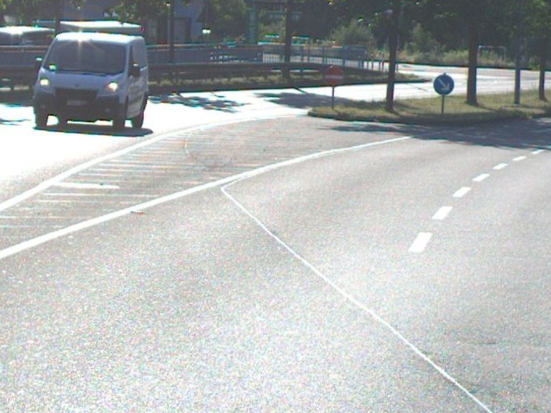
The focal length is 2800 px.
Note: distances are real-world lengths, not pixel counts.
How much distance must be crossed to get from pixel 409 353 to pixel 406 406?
260 cm

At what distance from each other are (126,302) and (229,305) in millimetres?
692

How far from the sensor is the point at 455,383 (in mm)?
14154

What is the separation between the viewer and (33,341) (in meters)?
15.2

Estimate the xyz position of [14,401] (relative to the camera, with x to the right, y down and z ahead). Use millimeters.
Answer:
(-1164, 860, 12558)

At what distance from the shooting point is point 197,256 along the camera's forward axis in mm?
22657

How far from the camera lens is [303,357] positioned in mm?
15106

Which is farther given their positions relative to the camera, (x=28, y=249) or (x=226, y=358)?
(x=28, y=249)

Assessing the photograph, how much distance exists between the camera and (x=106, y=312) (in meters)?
17.2

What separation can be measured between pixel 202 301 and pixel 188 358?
3.50m

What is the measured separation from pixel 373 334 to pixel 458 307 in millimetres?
2233

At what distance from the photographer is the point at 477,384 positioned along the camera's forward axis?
554 inches

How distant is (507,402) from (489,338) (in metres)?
3.23

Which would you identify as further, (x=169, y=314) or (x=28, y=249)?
(x=28, y=249)

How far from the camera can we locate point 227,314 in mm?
17421

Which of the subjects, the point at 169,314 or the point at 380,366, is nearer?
the point at 380,366

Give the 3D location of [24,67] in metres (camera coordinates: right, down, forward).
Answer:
(-6.67, -3.67, 74.30)

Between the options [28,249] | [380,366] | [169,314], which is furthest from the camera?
[28,249]

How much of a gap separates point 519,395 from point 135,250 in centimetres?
968

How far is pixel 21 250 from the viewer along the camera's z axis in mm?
22352

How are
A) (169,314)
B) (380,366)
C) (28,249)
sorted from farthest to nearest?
(28,249)
(169,314)
(380,366)

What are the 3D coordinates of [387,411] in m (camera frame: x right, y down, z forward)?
(0.51, 0.93, 12.81)

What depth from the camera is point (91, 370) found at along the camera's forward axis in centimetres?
1393
